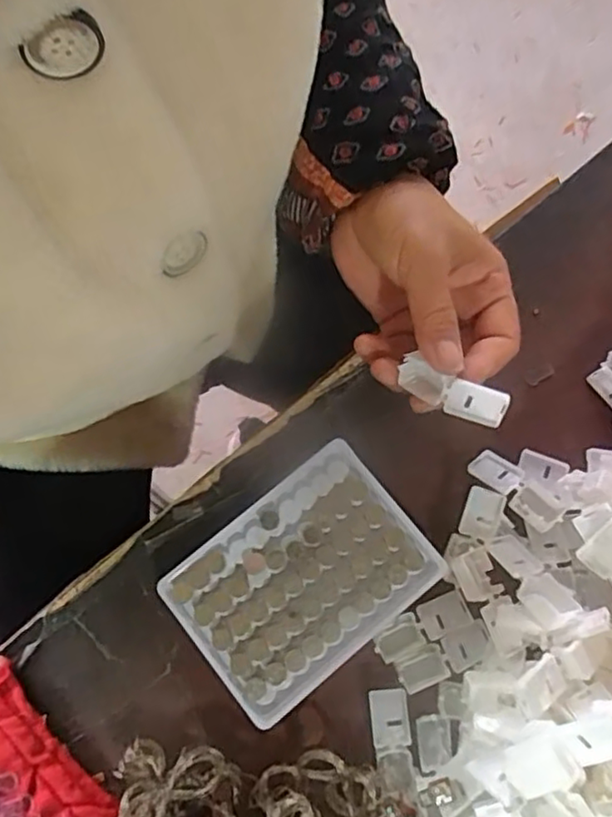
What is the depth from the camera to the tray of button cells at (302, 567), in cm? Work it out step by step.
Edges: (206, 661), (396, 502)
Actual size across the line of sight ≈ 13.6 cm
Size in the image = √((396 - 206)² + (661 - 502)²) = 248 px
Focal length ≈ 640 px
Depth = focal length × actual size / size in the image = 640 × 13.6 / 248 = 35.1 cm
